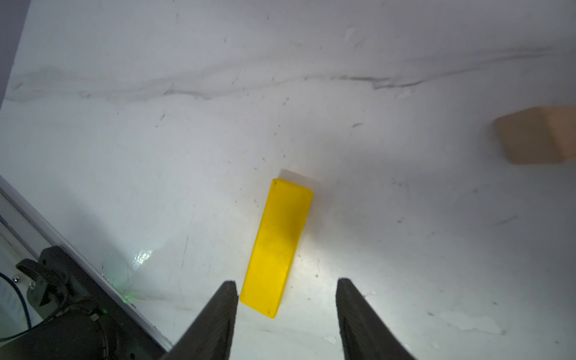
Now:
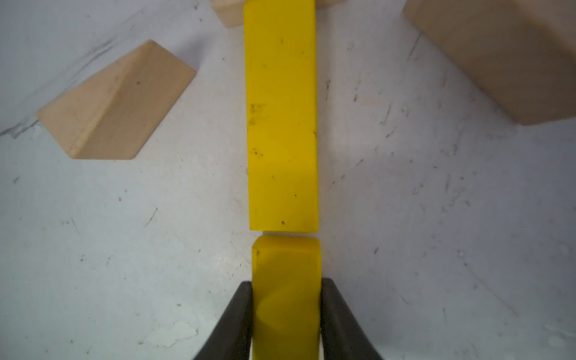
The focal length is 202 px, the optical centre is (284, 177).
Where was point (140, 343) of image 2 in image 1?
[424, 313]
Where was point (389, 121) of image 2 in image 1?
out of view
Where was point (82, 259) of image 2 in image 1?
[394, 222]
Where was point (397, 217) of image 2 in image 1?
out of view
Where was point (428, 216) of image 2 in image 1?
out of view
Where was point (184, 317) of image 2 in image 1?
[485, 313]
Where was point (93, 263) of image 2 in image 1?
[406, 230]
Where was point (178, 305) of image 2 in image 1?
[484, 301]
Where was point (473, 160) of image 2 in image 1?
out of view
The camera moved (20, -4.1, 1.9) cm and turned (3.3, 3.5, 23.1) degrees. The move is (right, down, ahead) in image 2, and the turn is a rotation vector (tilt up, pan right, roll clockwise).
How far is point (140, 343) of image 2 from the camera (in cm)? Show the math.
In image 1: (424, 313)
Lens distortion: small, but non-square pixels can throw off triangulation
Estimated depth ≈ 12.0 cm
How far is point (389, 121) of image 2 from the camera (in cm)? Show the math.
In image 1: out of view, so can't triangulate
Estimated depth ≈ 9.1 cm
